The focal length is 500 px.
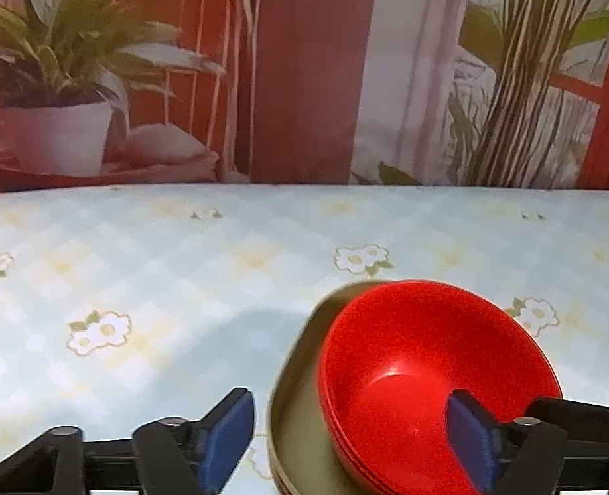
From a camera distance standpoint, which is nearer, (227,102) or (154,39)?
(154,39)

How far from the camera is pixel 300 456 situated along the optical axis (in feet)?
0.658

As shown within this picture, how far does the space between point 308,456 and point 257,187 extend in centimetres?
31.4

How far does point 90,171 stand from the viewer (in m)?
0.514

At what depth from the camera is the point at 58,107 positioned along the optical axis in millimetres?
469

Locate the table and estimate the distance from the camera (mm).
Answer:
(93, 298), 332 mm

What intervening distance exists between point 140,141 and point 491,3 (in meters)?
0.391

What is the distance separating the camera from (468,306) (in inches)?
8.65

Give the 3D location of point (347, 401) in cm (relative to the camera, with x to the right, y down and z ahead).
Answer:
(1.8, 6.7, 20.8)

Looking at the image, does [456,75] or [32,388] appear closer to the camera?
[32,388]

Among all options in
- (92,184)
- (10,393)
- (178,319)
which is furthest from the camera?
(92,184)

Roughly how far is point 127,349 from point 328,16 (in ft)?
1.135

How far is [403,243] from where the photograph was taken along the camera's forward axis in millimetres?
401

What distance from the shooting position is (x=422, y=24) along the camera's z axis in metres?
0.447

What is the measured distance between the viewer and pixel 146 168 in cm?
52.5

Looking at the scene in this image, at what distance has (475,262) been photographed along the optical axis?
386 mm

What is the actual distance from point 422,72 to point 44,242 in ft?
1.294

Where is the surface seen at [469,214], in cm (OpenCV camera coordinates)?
(15.3, -3.2, 44.7)
